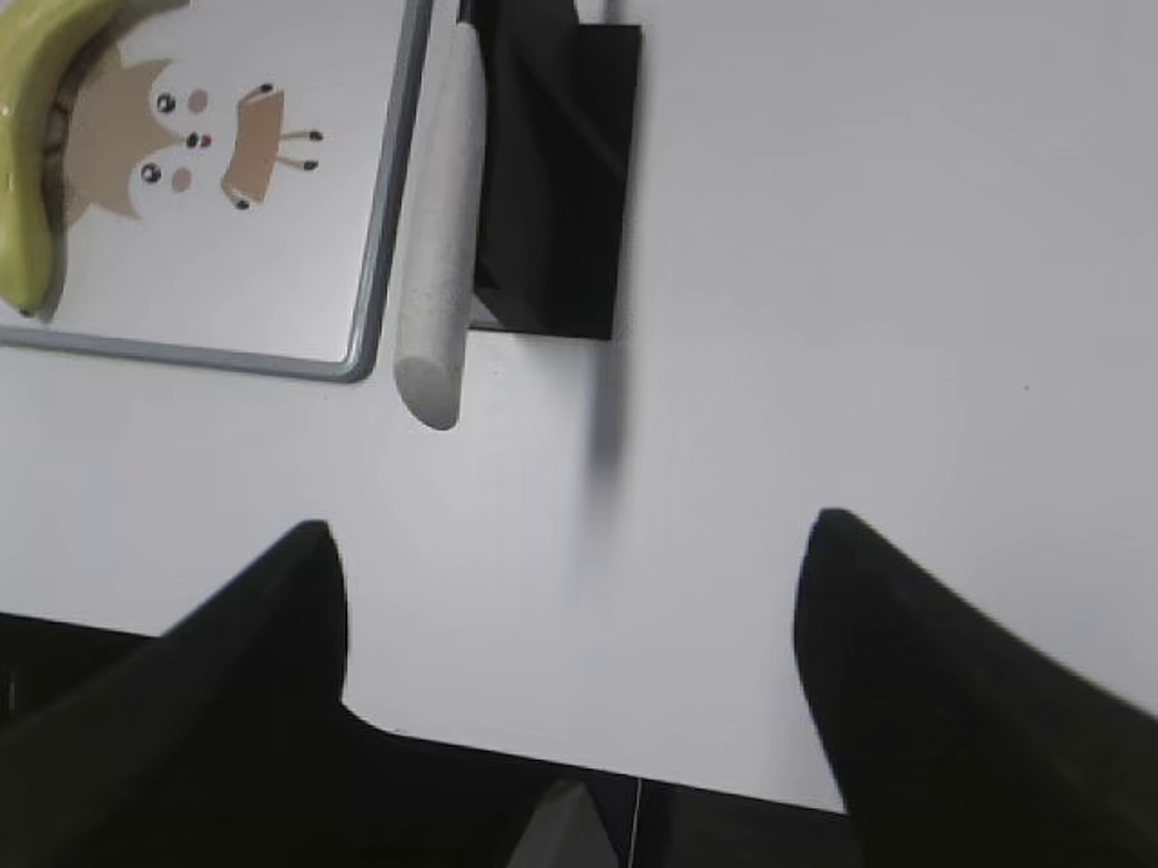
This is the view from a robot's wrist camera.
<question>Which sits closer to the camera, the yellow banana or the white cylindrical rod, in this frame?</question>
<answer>the white cylindrical rod</answer>
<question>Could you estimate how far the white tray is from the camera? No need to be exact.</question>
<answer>roughly 437 mm</answer>
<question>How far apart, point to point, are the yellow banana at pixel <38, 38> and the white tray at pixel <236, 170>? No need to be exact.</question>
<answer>roughly 112 mm</answer>
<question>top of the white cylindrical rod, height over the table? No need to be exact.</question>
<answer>roughly 148 mm</answer>
